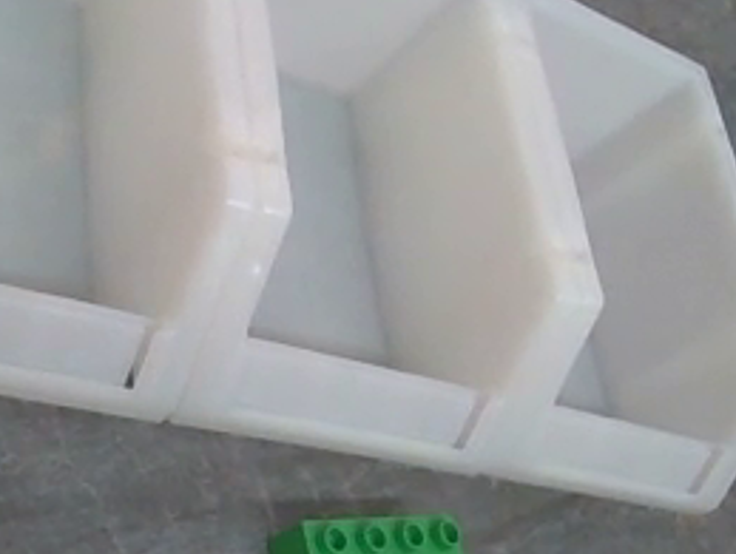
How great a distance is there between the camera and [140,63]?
349 mm

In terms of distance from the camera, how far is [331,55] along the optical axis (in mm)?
446

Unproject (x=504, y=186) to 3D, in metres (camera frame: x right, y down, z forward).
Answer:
(0.044, -0.029, 0.391)

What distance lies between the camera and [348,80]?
1.514 ft

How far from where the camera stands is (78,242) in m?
0.349

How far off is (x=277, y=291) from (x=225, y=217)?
0.353ft

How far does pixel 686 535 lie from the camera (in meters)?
0.486

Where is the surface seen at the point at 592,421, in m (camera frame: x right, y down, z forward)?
(0.076, 0.050, 0.398)

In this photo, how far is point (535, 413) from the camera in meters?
0.377

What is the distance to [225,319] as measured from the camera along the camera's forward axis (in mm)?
303

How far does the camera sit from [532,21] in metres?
0.447

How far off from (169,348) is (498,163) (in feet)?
0.486

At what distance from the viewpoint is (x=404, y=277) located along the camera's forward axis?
16.59 inches

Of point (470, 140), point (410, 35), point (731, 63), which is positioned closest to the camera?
point (470, 140)

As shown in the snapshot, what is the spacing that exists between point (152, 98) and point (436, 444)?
141 mm

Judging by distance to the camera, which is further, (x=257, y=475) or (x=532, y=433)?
(x=532, y=433)

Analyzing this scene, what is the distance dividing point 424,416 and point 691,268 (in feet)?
0.546

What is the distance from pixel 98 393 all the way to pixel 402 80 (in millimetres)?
205

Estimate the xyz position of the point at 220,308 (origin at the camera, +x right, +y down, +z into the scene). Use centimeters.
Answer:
(-4.0, 0.8, 30.1)

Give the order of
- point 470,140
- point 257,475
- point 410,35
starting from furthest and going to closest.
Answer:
point 410,35 → point 470,140 → point 257,475

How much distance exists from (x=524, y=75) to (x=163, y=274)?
0.165m

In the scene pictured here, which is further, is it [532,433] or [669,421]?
[669,421]
